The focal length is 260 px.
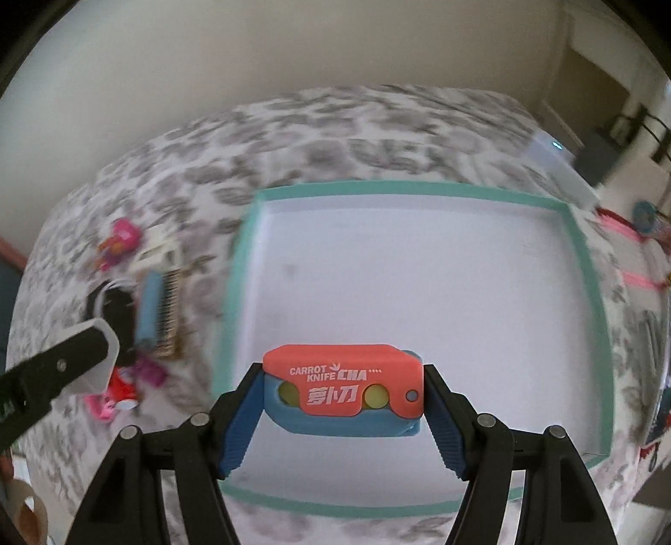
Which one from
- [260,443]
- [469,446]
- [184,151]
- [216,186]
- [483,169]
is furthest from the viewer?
[184,151]

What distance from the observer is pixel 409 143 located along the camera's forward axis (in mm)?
262

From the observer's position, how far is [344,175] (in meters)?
0.249

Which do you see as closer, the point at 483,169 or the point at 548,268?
the point at 548,268

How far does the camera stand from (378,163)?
252 mm

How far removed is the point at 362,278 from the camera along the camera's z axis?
196mm

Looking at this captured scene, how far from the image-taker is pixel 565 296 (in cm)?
16.4

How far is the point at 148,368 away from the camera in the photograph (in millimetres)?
173

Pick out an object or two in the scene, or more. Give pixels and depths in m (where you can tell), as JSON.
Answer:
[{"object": "tray", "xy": [591, 270]}, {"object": "toy knife", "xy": [343, 389], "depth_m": 0.098}]

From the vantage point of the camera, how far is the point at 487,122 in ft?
0.922

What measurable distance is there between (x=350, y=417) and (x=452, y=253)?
15.3 cm

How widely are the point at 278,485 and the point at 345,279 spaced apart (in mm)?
160

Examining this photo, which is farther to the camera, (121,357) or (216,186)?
(216,186)

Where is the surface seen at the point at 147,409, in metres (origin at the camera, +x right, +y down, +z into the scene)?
(-0.170, 0.117, 0.168)

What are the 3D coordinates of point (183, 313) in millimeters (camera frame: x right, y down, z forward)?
(-135, 34, 205)

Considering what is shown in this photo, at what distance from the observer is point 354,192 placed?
20.6 cm

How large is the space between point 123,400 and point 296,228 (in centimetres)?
22.1

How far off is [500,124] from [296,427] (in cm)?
41.8
